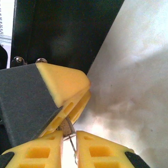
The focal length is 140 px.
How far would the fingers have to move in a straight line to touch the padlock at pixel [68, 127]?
0.3 inches
